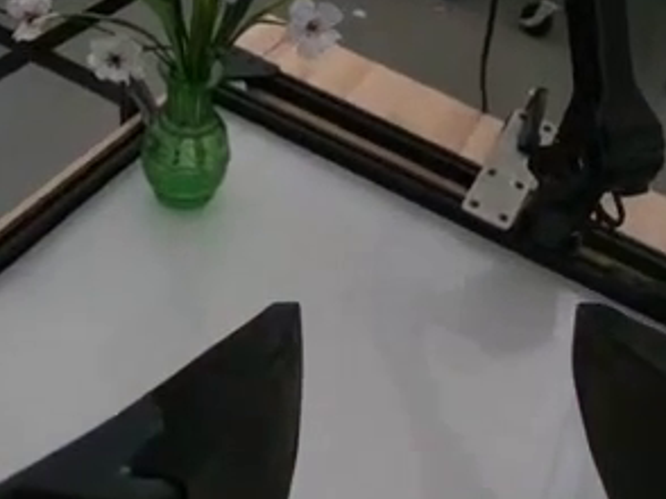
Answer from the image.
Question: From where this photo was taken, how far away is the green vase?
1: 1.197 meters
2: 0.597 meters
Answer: 2

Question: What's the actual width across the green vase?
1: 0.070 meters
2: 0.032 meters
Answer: 1

